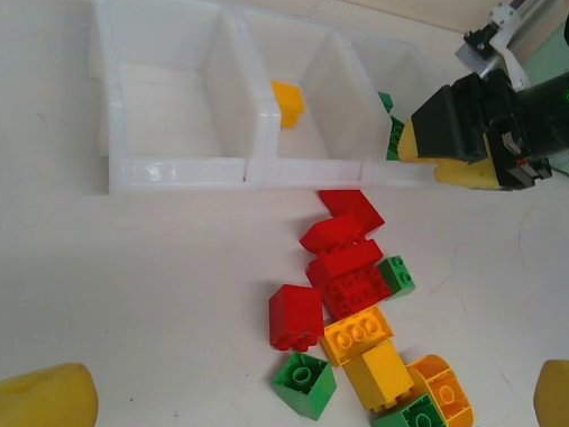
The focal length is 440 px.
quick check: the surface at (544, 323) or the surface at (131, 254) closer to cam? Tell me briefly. The closer one is the surface at (131, 254).
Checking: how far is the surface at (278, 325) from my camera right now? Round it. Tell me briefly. Approximately 32 centimeters.
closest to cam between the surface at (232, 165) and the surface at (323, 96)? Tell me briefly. The surface at (232, 165), it seems.
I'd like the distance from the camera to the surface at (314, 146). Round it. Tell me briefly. Estimated at 47 centimeters.
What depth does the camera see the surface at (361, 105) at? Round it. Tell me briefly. That's 42 centimeters.
